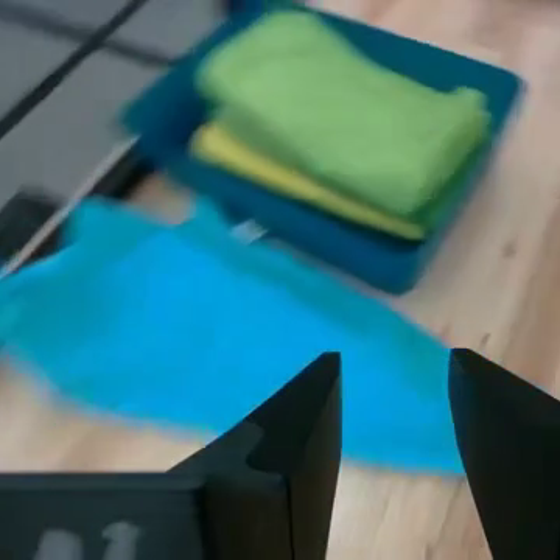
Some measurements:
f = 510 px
How far to the side of the end effector does the folded yellow towel at (296, 178) lie? left 5.0 cm
Please tell me the depth of the folded yellow towel at (296, 178) as seen from the camera. 39.0 cm
How far apart are the jaw tips and the folded green towel at (346, 114)? 28.9 cm
